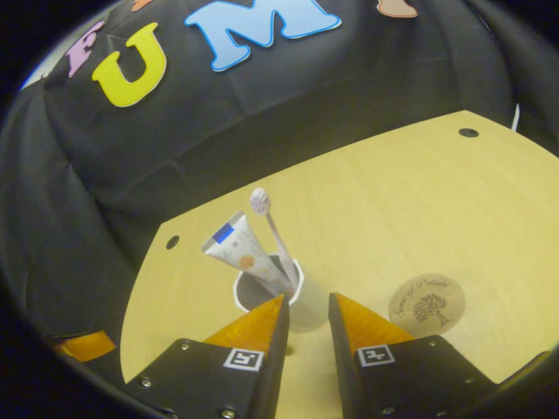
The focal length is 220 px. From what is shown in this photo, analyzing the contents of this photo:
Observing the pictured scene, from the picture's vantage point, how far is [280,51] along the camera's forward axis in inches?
14.48

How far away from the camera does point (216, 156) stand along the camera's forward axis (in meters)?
0.573

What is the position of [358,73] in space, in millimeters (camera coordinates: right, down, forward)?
(186, -390, 400)

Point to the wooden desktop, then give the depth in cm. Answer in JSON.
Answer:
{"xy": [443, 214], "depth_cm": 25.6}

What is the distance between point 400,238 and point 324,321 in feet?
0.561

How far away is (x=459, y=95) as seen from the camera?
388 mm

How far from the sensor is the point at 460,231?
21.9 centimetres

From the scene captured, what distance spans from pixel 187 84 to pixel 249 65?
171 millimetres

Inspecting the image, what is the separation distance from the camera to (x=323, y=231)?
1.183 ft

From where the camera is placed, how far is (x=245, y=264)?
0.592 feet

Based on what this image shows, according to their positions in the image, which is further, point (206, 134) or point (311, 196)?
point (206, 134)

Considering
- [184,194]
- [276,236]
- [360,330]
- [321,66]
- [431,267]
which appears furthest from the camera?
[184,194]

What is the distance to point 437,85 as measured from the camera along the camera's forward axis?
1.266 ft

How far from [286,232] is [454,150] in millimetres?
427

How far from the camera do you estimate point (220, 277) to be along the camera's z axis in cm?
38.4

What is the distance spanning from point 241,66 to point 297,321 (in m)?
0.579

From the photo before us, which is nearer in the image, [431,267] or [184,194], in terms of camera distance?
[431,267]

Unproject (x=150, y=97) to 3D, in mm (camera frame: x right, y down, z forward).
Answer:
(-379, -348, 436)
